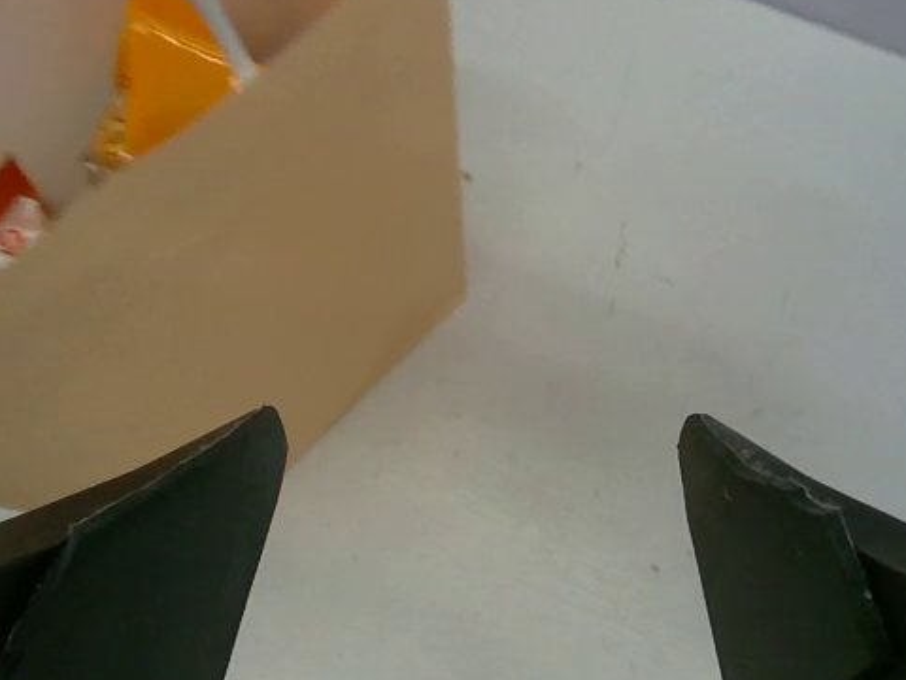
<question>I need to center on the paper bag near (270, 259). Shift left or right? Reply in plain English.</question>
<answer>Confirmed: left.</answer>
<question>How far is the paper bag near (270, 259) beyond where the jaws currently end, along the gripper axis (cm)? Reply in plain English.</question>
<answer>Around 10 cm to go.</answer>
